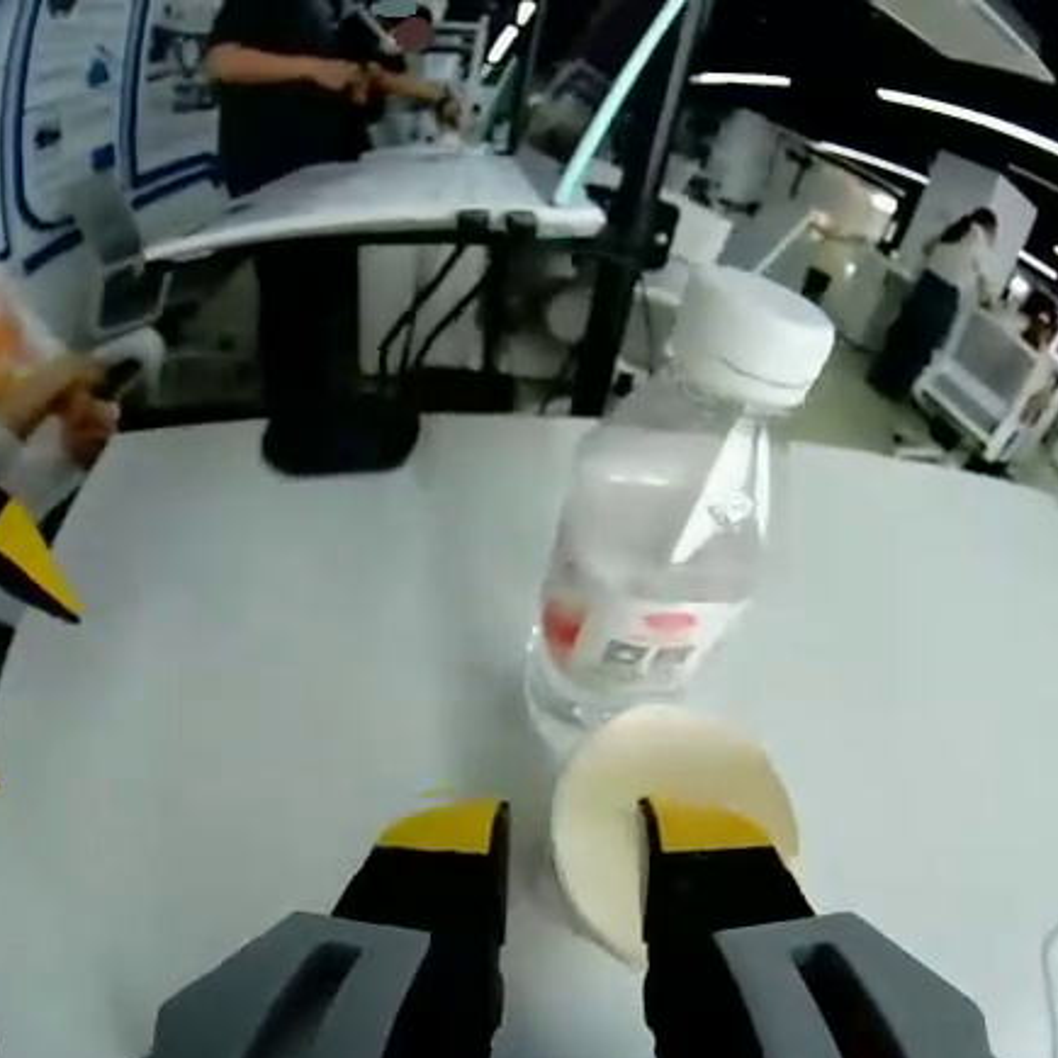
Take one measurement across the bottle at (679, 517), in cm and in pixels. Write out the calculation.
Real span ≈ 5.0 cm
Edge pixels: (572, 482), (764, 545)
Span in pixels = √((764 − 572)² + (545 − 482)²) = 202 px
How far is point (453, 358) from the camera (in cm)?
158.7
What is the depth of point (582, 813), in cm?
11.2
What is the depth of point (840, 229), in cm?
306.5
